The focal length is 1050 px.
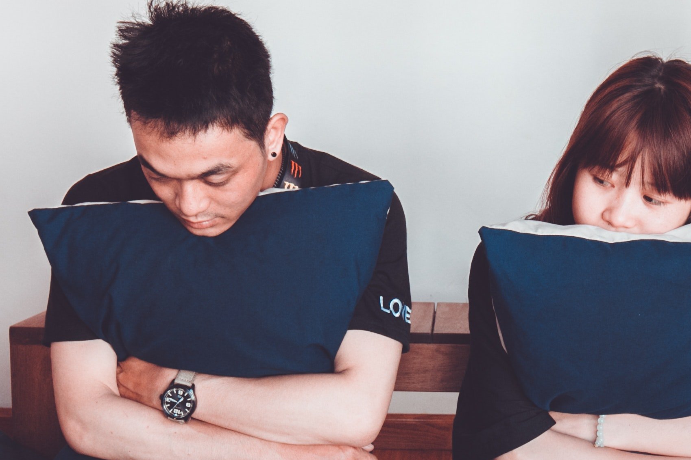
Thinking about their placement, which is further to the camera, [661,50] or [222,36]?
[661,50]

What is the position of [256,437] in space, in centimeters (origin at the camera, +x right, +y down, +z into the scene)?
(-13, 30, 149)

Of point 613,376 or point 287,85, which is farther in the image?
point 287,85

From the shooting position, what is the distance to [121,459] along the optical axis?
151 cm

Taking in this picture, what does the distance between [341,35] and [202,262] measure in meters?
1.73

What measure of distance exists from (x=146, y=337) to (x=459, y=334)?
67 cm

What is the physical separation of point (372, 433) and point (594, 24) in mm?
1894

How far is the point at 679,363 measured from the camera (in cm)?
137

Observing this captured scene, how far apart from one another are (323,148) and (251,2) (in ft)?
1.54

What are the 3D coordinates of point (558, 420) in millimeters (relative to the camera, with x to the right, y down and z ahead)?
(296, 265, 1427)

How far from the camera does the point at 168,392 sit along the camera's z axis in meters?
1.50

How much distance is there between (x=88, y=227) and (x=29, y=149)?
1746 millimetres

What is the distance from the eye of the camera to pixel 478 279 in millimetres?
1504

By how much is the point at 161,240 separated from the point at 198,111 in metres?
0.21

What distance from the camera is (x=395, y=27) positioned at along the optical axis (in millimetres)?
3069

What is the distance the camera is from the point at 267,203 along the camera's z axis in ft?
4.96

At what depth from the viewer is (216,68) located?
1416 mm

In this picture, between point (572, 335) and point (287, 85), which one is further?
point (287, 85)

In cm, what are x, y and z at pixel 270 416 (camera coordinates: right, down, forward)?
(-11, 26, 147)

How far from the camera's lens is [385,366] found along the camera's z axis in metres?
1.52

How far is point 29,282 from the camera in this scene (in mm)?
3187
